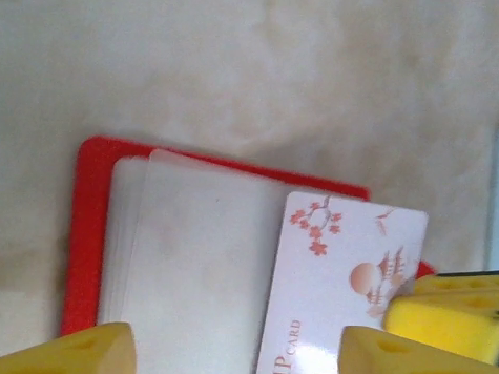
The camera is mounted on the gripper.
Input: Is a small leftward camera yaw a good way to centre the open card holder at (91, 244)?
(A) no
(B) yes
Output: B
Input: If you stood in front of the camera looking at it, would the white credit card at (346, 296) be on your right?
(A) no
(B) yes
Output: A
